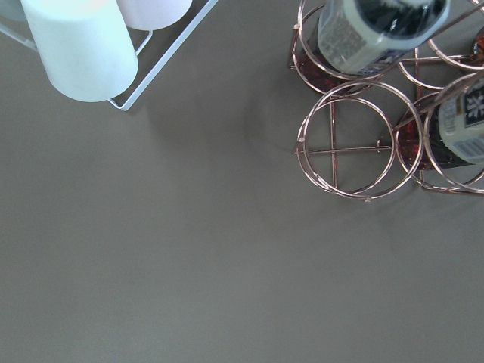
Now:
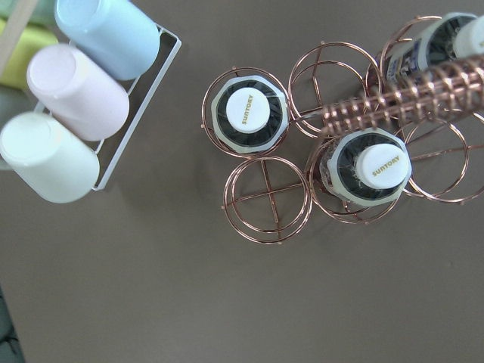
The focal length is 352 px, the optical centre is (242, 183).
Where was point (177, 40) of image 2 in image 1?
out of view
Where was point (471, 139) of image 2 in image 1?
out of view
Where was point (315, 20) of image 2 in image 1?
out of view
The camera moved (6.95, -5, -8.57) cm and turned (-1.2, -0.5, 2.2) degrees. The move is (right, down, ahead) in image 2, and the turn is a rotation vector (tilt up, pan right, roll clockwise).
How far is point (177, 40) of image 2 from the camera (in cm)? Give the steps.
In image 1: out of view, so can't triangulate
Estimated depth ≈ 44.3 cm
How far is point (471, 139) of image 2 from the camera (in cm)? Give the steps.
In image 1: out of view, so can't triangulate
Estimated depth ≈ 42.4 cm
